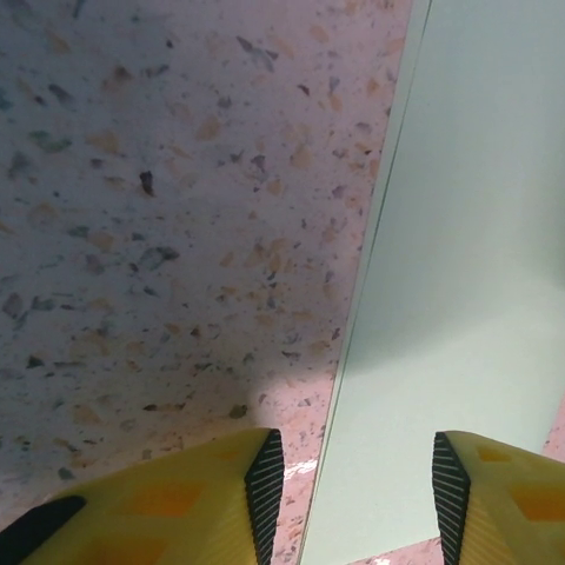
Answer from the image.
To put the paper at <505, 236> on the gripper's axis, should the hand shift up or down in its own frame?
It's up.
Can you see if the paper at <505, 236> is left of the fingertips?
No
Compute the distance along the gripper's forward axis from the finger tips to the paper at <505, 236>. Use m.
Close to 0.041m.
